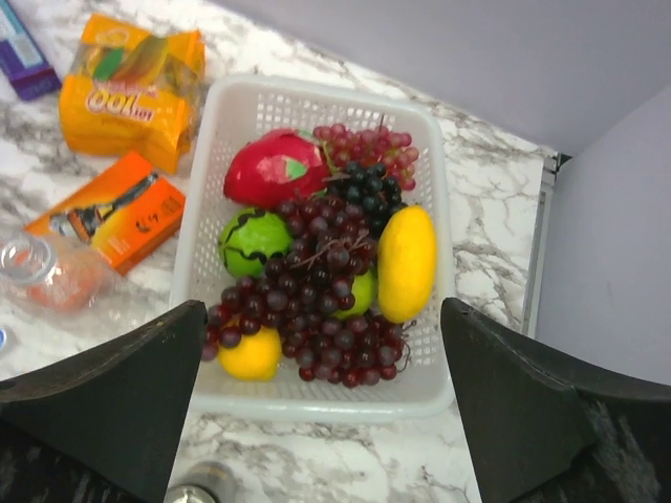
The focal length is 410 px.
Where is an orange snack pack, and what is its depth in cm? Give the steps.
Pixel: (131, 96)
Endpoints: (119, 154), (146, 31)
Size in the image = sqrt((146 - 119)^2 + (154 - 31)^2) = 126 px
Physical size: about 14.7 cm
Depth = focal length * physical size / size in the image = 410 * 14.7 / 126 = 47.8 cm
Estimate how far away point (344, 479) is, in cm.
42.7
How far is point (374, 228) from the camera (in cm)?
44.9
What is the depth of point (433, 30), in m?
0.545
